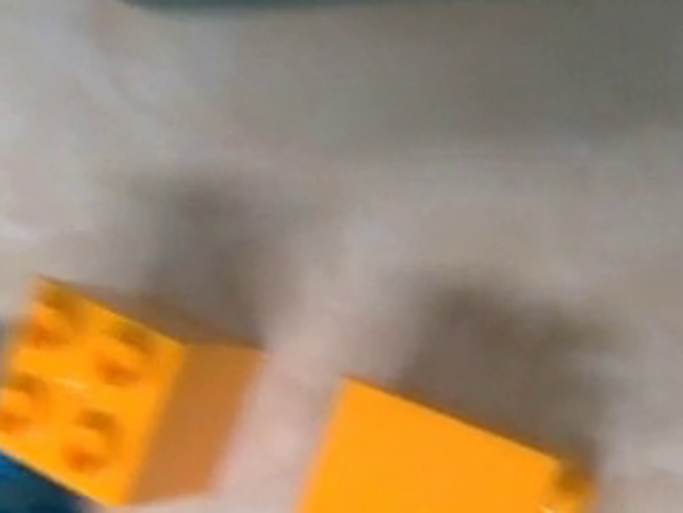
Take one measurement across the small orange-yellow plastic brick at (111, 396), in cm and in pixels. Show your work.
Actual span ≈ 4.6 cm
Edge pixels: (2, 353), (227, 443)
Apparent span = sqrt((227 - 2)^2 + (443 - 353)^2) = 242 px
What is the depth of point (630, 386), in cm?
20.0
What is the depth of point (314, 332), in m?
0.221
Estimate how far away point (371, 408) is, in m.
0.184
